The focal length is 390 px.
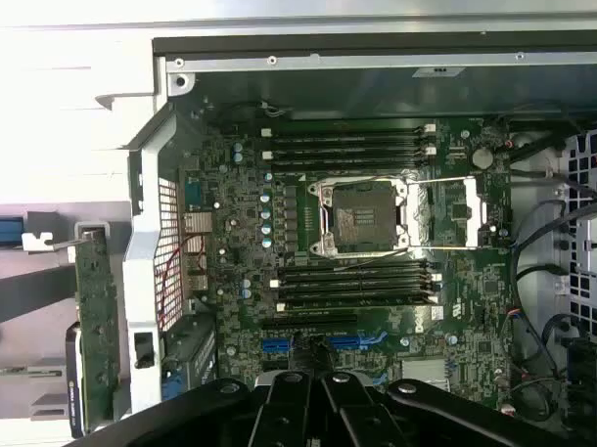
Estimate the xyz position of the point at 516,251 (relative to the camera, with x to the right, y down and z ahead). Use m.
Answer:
(0.202, 0.026, 0.357)

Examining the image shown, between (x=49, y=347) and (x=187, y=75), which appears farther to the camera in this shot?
(x=49, y=347)

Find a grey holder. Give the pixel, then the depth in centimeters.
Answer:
(20, 297), 28.5 centimeters

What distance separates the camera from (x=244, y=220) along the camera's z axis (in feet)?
1.167

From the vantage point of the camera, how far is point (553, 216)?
0.375m

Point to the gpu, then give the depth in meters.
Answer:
[97, 305], 0.311 meters

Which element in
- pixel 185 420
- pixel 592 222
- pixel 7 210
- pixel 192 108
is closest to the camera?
pixel 185 420

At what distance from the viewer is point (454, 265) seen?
36.4 centimetres

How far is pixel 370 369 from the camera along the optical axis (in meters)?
0.363

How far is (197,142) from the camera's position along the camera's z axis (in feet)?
0.958

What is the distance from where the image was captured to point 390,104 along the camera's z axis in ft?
1.049

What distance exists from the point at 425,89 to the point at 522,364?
281 mm

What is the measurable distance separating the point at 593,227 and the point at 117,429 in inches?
13.15

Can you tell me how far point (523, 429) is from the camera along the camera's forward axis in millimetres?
83

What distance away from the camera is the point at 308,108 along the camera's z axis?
0.324 metres

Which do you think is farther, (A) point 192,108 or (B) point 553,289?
(B) point 553,289

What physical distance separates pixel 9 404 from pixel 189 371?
24.8cm

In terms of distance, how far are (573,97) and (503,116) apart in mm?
56

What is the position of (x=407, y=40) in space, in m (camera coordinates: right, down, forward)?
(0.059, -0.098, 0.209)
